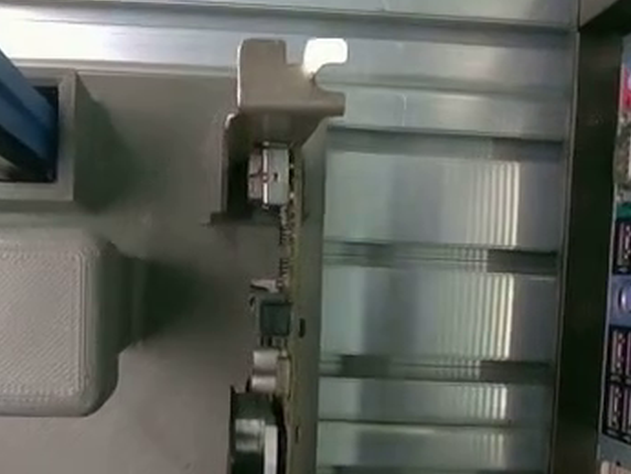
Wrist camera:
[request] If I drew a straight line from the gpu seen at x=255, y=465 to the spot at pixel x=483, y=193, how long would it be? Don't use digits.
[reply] Fourteen centimetres
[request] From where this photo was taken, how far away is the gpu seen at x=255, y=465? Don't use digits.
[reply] Seventeen centimetres
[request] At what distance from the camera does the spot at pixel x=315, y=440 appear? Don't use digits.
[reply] Twenty-five centimetres
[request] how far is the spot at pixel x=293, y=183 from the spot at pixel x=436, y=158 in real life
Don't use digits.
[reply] Ten centimetres
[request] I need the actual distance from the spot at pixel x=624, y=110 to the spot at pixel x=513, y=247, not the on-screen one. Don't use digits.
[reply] Six centimetres
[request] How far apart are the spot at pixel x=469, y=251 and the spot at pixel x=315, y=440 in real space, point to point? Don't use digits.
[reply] Nine centimetres
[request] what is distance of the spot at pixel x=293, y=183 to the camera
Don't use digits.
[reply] Seventeen centimetres
